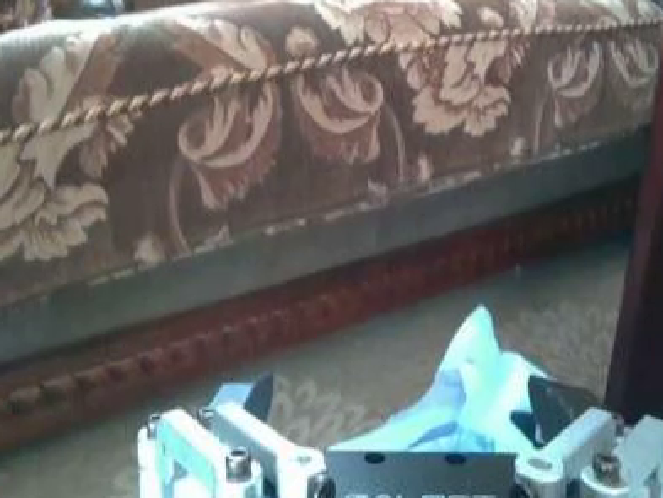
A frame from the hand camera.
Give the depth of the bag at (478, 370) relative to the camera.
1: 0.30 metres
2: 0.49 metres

2: 0.49 metres

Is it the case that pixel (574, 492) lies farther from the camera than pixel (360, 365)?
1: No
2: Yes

1: No

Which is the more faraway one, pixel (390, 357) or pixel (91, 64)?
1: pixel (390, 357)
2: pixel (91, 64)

1: pixel (390, 357)

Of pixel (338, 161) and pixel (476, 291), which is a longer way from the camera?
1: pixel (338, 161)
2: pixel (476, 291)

2: pixel (476, 291)

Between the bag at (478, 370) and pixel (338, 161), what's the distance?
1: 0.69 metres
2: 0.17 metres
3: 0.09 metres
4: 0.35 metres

4: 0.35 metres

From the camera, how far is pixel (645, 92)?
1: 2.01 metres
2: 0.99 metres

2: 0.99 metres

